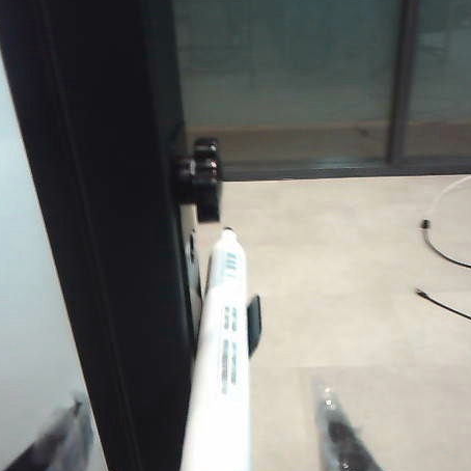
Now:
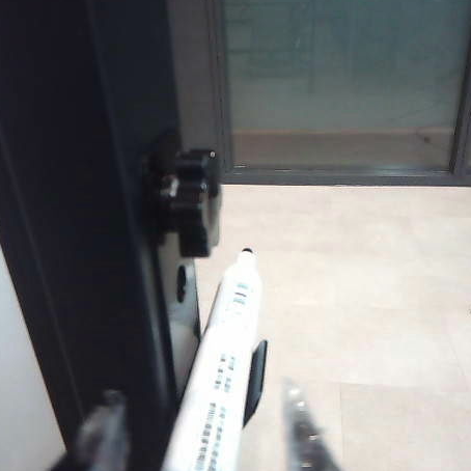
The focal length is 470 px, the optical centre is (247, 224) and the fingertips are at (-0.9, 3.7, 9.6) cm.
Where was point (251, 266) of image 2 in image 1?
[234, 240]
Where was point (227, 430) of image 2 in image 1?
[239, 358]
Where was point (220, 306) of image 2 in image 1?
[216, 270]
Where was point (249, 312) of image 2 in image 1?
[240, 275]
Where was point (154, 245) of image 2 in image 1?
[178, 213]
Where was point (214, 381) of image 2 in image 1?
[223, 323]
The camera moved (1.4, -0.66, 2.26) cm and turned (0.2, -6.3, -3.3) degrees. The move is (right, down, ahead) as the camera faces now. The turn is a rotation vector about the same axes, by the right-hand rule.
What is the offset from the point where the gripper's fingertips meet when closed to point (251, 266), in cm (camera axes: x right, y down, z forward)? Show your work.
Same point in image 1: (234, 240)
Lens distortion: small
Corrected for the turn = (234, 240) rotated by (-0.2, 6.3, 3.3) degrees = (285, 242)
Disparity in x = 285 - 251 = 34 px
Pixels from centre = 285 - 247 = 38 px
Depth = (focal length * move right - pixels from centre * move ahead) / disparity = (470 * 1.4 - 38 * 2.26) / 34 = (658 - 85.88) / 34 = 572.12 / 34 = 16.8 cm
Right of the camera = (x - centre x) * depth / focal length = (251 - 247) * 16.8 / 470 = 0.1 cm
Down from the camera = (y - centre y) * depth / focal length = (266 - 224) * 16.8 / 470 = 1.5 cm
Offset = (right, down, depth) - fingertips = (0.1, 1.5, 16.8) - (-0.9, 3.7, 9.6) = (1.0, -2.2, 7.2) cm
Is that point where the fingertips would close? no
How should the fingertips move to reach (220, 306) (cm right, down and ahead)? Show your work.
Same point in image 1: (216, 270)
Lens distortion: small
Corrected for the turn = (216, 270) rotated by (-0.2, 6.3, 3.3) degrees = (265, 271)
Disparity in x = 265 - 220 = 45 px
Pixels from centre = 265 - 247 = 18 px
Depth = (focal length * move right - pixels from centre * move ahead) / disparity = (470 * 1.4 - 18 * 2.26) / 45 = (658 - 40.68) / 45 = 617.32 / 45 = 13.7 cm
Right of the camera = (x - centre x) * depth / focal length = (220 - 247) * 13.7 / 470 = -0.8 cm
Down from the camera = (y - centre y) * depth / focal length = (306 - 224) * 13.7 / 470 = 2.4 cm
Offset = (right, down, depth) - fingertips = (-0.8, 2.4, 13.7) - (-0.9, 3.7, 9.6) = (0.1, -1.3, 4.1) cm
Is that point where the fingertips would close? no
